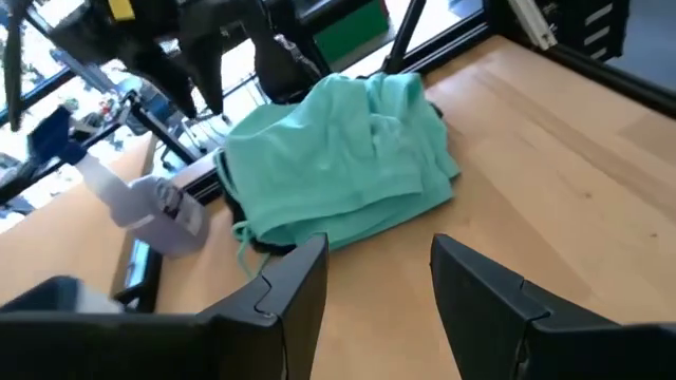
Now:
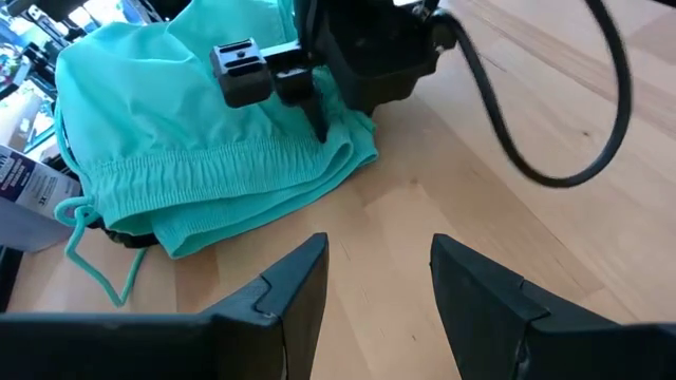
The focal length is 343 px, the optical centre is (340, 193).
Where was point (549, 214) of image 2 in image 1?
[560, 247]
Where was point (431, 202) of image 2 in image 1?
[480, 235]
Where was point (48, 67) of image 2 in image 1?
[141, 108]
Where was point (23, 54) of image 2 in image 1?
[126, 98]
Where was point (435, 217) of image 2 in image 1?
[483, 246]
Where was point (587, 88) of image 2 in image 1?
[591, 163]
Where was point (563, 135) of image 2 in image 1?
[572, 195]
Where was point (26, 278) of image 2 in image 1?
[169, 276]
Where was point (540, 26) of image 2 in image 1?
[560, 116]
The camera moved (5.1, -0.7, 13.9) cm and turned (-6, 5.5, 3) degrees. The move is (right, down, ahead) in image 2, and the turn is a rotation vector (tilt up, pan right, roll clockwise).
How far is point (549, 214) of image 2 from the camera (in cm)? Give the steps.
Match in image 1: (560, 247)
Lens distortion: small
With the camera's turn undone = (560, 247) rotated by (6, -5.5, -3) degrees = (516, 199)
Parallax in x = 516 - 549 = -33 px
Pixels from centre = 516 - 340 = 176 px
Depth = (focal length * move right - pixels from centre * move ahead) / parallax = (343 * 5.1 - 176 * 13.9) / (-33) = (1749.3 - 2446.4) / (-33) = -697.1 / (-33) = 21.1 cm
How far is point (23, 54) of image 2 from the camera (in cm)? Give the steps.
Match in image 1: (126, 98)
Lens distortion: small
With the camera's turn undone = (126, 98) rotated by (6, -5.5, -3) degrees = (62, 63)
Parallax in x = 62 - 23 = 39 px
Pixels from centre = 62 - 340 = -278 px
Depth = (focal length * move right - pixels from centre * move ahead) / parallax = (343 * 5.1 - (-278) * 13.9) / 39 = (1749.3 - (-3864.2)) / 39 = 5613.5 / 39 = 143.9 cm
